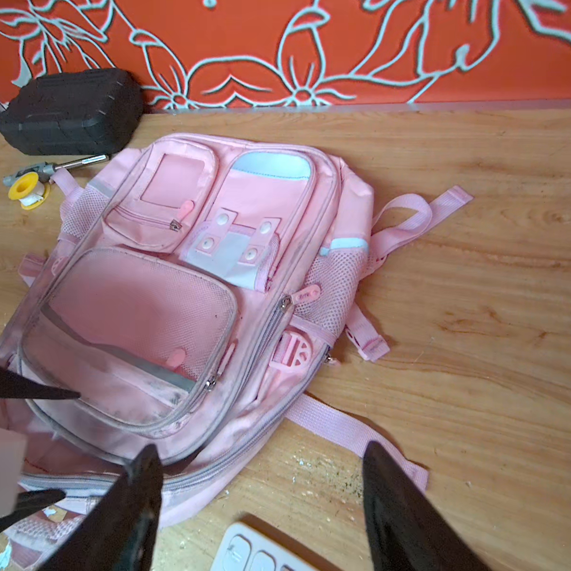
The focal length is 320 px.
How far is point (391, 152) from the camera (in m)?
0.415
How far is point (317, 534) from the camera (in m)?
0.259
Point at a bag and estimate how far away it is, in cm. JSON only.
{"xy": [184, 312], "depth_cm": 31.3}
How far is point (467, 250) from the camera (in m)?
0.332
